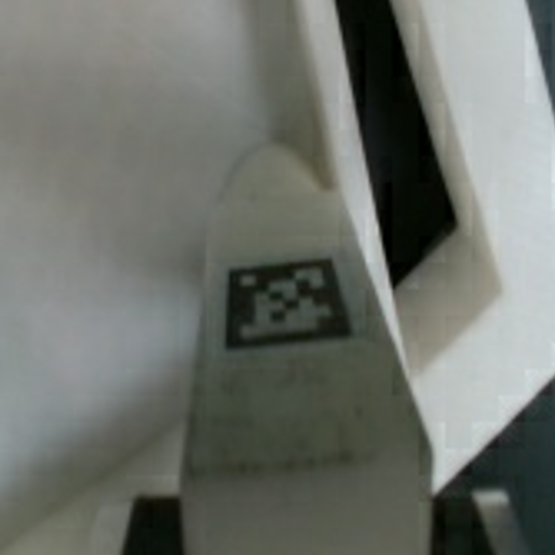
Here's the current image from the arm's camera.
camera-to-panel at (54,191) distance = 13 cm
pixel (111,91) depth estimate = 13 cm
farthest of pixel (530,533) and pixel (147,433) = pixel (530,533)
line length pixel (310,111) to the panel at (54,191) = 7 cm
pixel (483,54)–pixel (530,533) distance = 11 cm
